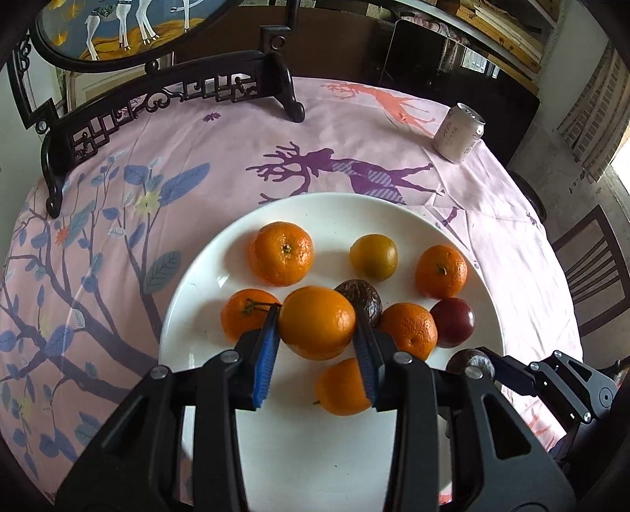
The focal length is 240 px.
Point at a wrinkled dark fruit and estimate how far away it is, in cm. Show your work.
Position in the image: (360, 297)
Endpoints: (346, 280), (381, 315)
Apparent size = √((381 - 346)² + (315 - 280)²) = 49 px
True size ≈ 3.2 cm
Depth = focal length · true size / apparent size = 240 · 3.2 / 49 = 15.7 cm
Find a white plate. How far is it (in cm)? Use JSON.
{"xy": [189, 299], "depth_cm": 13.5}
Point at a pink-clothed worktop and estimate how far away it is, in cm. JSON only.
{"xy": [236, 149], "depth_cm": 25.1}
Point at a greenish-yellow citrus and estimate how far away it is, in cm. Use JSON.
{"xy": [373, 256], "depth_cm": 16.8}
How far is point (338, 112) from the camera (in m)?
0.34
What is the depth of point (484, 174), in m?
0.33
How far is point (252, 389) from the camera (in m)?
0.07
